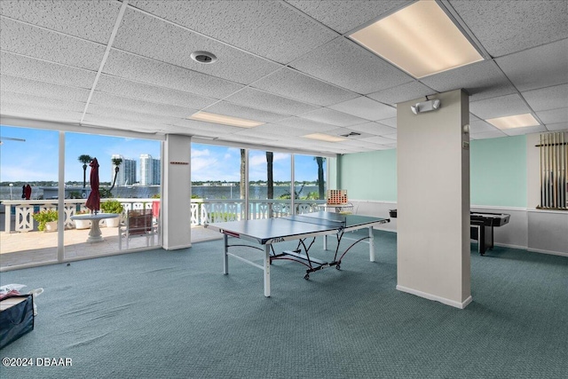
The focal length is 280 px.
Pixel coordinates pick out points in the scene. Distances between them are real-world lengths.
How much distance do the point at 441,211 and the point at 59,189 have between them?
19.4ft

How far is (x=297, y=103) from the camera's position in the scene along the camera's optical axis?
354 centimetres

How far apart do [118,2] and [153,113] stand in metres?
2.65

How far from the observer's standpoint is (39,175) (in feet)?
25.9

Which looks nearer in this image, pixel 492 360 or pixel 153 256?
pixel 492 360

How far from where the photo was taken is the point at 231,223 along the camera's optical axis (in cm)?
426

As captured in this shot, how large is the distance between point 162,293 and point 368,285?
268 cm

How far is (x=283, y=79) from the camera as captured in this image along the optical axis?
8.86ft

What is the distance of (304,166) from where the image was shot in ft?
50.7

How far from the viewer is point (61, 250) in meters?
4.83

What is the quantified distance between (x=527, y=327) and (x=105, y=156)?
11621 millimetres

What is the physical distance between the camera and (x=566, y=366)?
2047 millimetres

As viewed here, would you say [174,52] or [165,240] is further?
[165,240]

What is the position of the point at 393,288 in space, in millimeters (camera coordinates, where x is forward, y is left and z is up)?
(3598, -1423, -1291)

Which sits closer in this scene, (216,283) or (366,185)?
(216,283)

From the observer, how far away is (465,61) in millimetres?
2361

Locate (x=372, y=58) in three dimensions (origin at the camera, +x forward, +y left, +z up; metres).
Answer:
(2.24, -0.72, 1.06)

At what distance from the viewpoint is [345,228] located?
394cm

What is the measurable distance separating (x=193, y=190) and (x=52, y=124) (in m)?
32.0

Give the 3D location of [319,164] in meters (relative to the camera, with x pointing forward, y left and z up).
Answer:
(12.05, -1.56, 1.08)

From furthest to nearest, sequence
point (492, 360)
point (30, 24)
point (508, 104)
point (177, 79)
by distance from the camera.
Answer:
point (508, 104) > point (177, 79) > point (492, 360) > point (30, 24)

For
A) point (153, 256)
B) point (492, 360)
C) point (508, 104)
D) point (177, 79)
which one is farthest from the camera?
point (153, 256)

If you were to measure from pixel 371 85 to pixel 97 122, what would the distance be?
14.2ft
